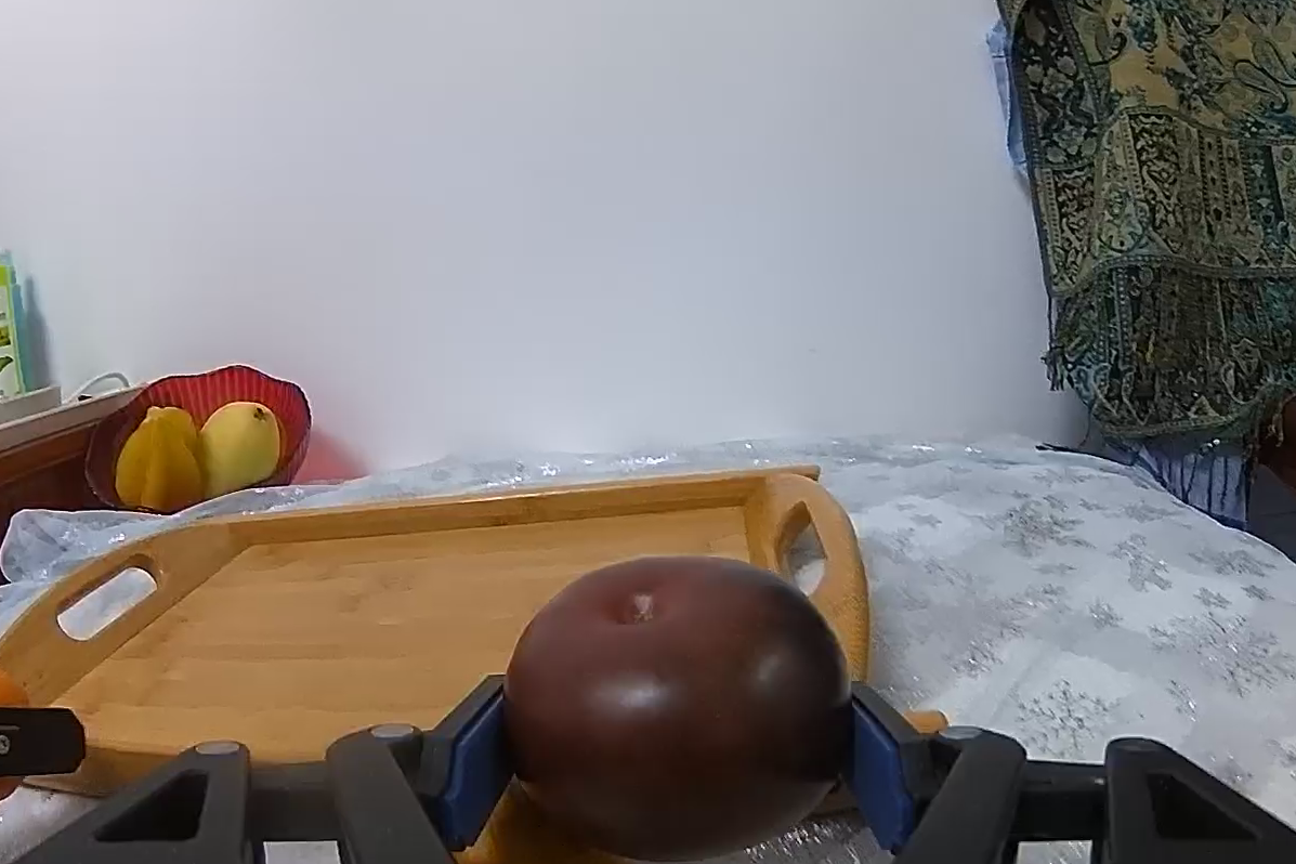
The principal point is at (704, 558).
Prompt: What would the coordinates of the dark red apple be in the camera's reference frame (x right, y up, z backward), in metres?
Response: [0.000, -0.029, -0.114]

